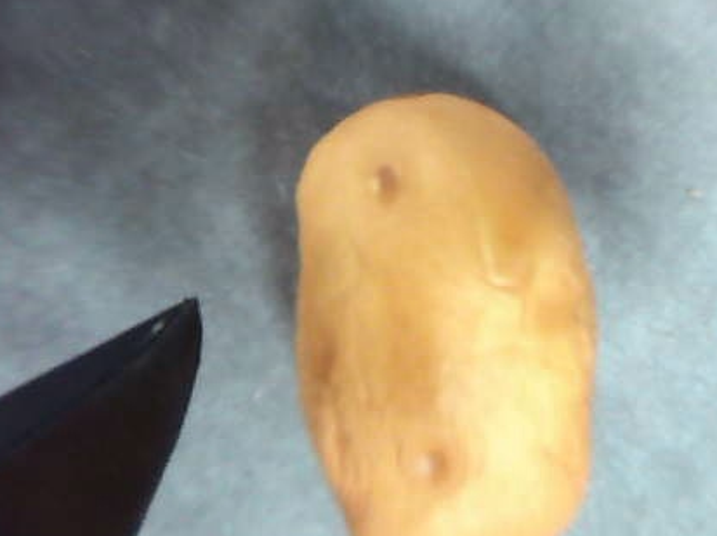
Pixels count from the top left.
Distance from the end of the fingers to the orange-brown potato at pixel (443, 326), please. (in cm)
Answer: 0.4
